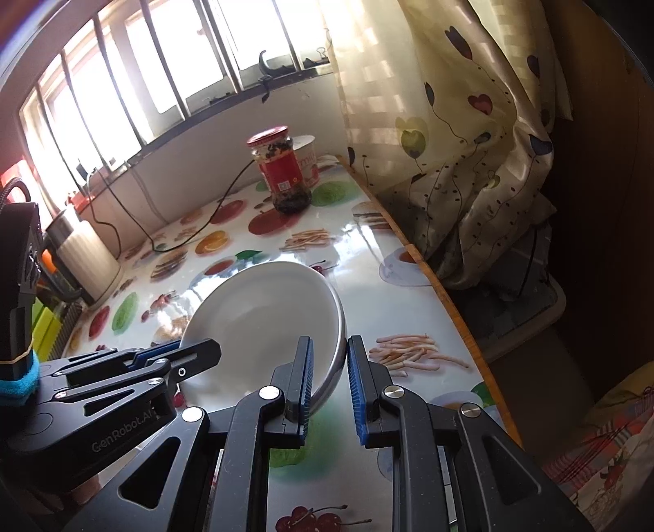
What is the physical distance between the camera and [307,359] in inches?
3.99

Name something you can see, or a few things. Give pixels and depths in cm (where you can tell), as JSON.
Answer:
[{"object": "white cup", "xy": [309, 163], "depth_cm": 41.4}, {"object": "cream appliance", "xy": [88, 262]}]

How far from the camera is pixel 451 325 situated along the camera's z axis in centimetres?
19.0

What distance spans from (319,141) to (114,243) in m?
0.663

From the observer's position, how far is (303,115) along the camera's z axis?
482mm

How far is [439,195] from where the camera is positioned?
389mm

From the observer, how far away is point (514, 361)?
0.469m

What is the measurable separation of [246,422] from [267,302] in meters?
0.108

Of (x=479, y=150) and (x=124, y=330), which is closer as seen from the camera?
(x=124, y=330)

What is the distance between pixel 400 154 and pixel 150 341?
0.494 meters

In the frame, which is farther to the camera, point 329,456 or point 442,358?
point 442,358

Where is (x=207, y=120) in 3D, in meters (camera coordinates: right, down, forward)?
(-0.271, -0.360, 0.443)

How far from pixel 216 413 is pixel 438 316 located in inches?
7.32

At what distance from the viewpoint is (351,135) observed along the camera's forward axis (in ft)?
1.463

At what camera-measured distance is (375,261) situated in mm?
265

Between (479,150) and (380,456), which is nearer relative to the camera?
(380,456)

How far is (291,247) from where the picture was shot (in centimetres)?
32.8

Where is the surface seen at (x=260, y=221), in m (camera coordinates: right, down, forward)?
(-0.112, -0.097, 0.410)
